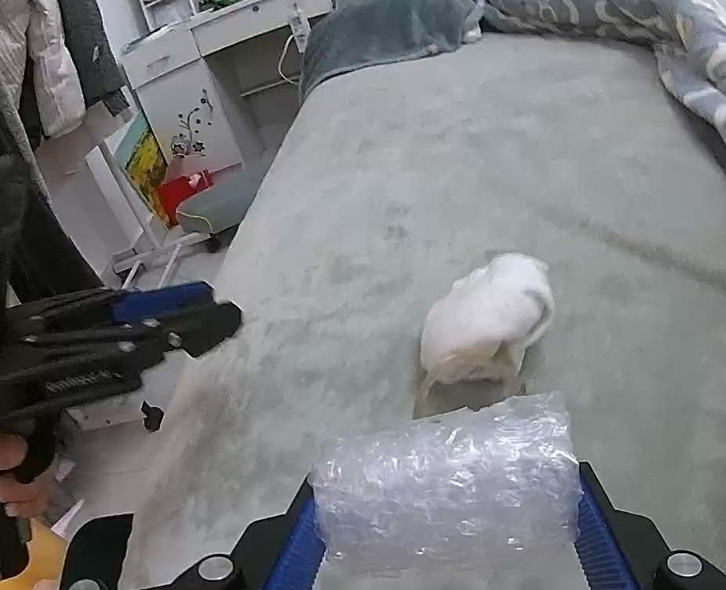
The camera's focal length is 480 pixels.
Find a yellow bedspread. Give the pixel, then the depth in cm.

I can't spot any yellow bedspread.

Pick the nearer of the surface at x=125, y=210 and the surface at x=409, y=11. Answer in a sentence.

Of the surface at x=125, y=210 and the surface at x=409, y=11, the one in front from the camera's view is the surface at x=409, y=11.

